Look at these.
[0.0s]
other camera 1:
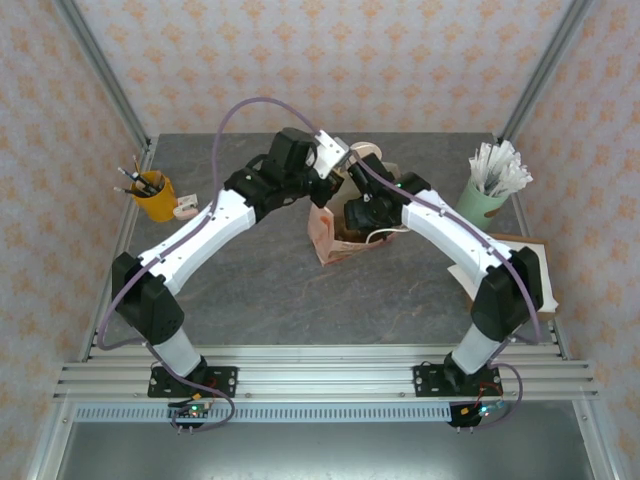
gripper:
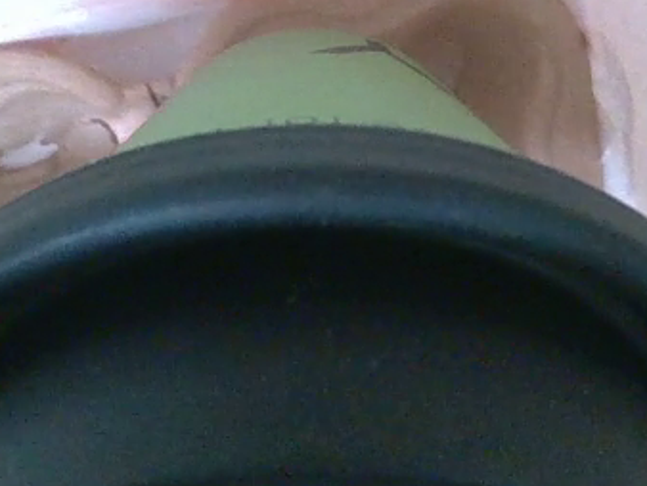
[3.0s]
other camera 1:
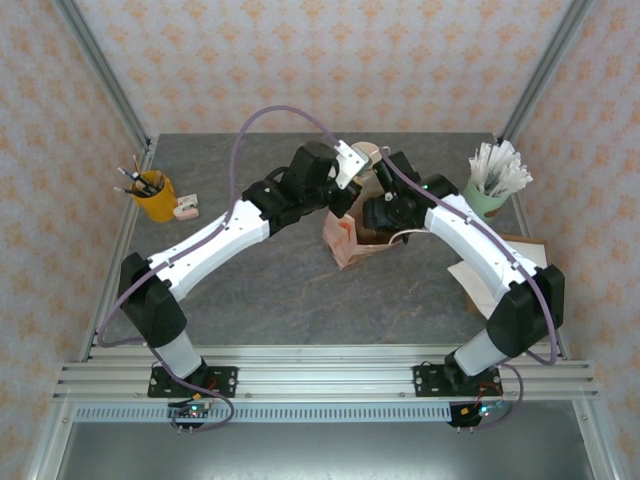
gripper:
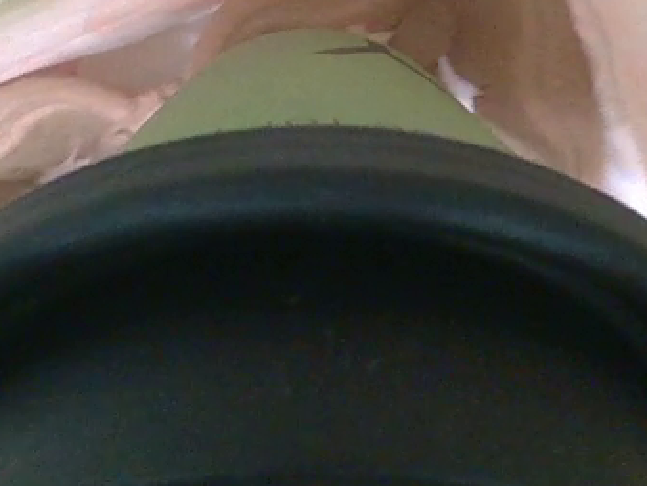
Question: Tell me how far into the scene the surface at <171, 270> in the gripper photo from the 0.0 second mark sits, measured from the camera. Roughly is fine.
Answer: 57 mm

